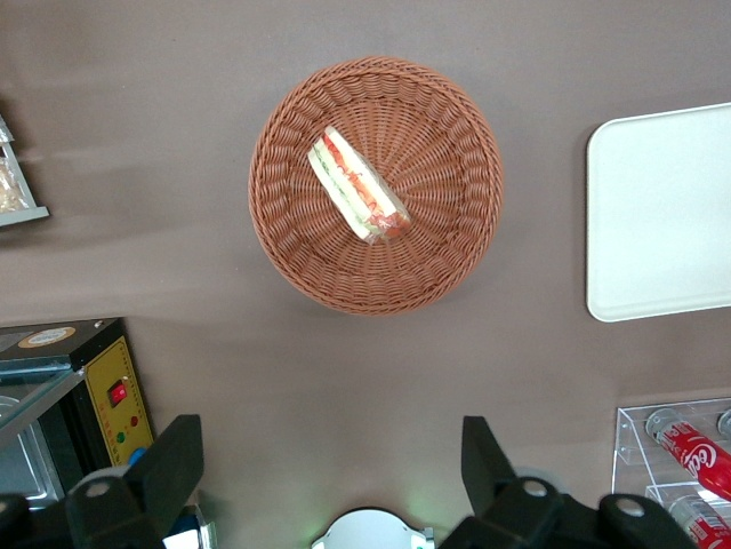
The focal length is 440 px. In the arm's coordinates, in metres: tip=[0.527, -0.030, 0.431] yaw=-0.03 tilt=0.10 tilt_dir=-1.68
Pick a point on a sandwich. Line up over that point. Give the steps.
Sandwich: pixel (355, 182)
Going straight down, the gripper lands at: (359, 235)
Gap right in the image ≈ -0.001 m
Gap up in the image ≈ 0.070 m
Image right, in the arm's axes = (cos(yaw), sin(yaw)) = (cos(-0.03), sin(-0.03)) = (1.000, -0.030)
Image up, in the arm's axes = (-sin(yaw), cos(yaw)) = (0.030, 1.000)
Move = gap right × image right + gap up × image up = -0.001 × (1.000, -0.030) + 0.070 × (0.030, 1.000) = (0.001, 0.070) m
New position = tip + move = (0.527, -0.030) + (0.001, 0.070) = (0.528, 0.040) m
Length of the move = √(0.001² + 0.070²) = 0.070 m
Lined up before moving (within 0.02 m)? 0.070 ≥ 0.02, so no
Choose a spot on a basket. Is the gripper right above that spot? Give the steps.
Basket: pixel (457, 148)
Going straight down, the gripper lands at: (359, 235)
Gap right in the image ≈ 0.119 m
Gap up in the image ≈ 0.106 m
Image right, in the arm's axes = (cos(yaw), sin(yaw)) = (cos(-0.03), sin(-0.03)) = (1.000, -0.030)
Image up, in the arm's axes = (-sin(yaw), cos(yaw)) = (0.030, 1.000)
Move = gap right × image right + gap up × image up = 0.119 × (1.000, -0.030) + 0.106 × (0.030, 1.000) = (0.122, 0.102) m
New position = tip + move = (0.527, -0.030) + (0.122, 0.102) = (0.649, 0.072) m
Length of the move = √(0.122² + 0.102²) = 0.159 m
Lined up (within 0.02 m)? 0.159 ≥ 0.02, so no
